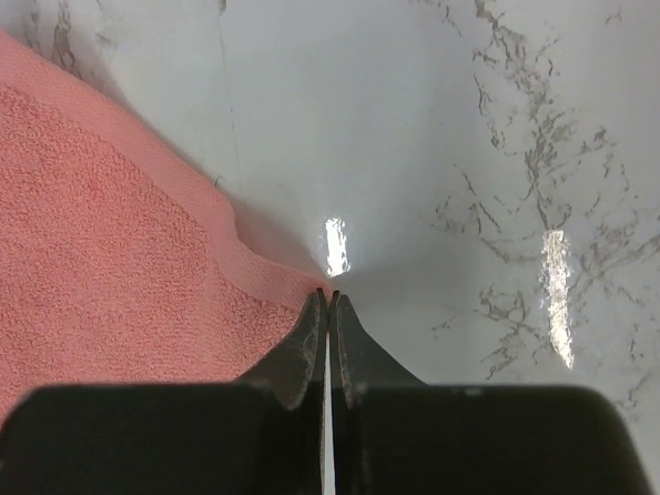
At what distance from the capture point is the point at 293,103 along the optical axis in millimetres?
147

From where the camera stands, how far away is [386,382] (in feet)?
0.254

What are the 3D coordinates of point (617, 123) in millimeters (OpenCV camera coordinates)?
(81, -35, 119)

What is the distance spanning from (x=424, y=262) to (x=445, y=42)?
6.8 centimetres

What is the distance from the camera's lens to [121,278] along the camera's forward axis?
0.563 feet

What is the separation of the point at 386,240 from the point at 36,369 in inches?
6.35

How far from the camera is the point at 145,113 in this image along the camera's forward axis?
0.165 m

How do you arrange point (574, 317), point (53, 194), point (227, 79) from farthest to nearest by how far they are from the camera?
point (53, 194)
point (227, 79)
point (574, 317)

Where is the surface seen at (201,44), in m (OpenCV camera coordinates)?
(-0.046, -0.072, 0.154)

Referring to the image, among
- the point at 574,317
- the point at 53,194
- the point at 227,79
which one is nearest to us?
the point at 574,317

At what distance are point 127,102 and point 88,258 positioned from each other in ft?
0.208

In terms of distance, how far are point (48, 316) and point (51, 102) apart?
0.087 metres

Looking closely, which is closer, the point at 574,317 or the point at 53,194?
the point at 574,317

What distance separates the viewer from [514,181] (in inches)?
5.10

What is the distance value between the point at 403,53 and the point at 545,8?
4.1 centimetres

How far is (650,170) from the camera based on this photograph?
0.388ft

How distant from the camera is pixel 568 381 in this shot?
0.439ft

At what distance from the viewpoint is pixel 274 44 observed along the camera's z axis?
145mm

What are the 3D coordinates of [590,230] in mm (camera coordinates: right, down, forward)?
(77, -5, 125)

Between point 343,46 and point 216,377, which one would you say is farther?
point 216,377

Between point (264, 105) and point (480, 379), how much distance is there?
0.118 metres

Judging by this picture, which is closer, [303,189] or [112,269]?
[303,189]

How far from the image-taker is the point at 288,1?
14.2cm
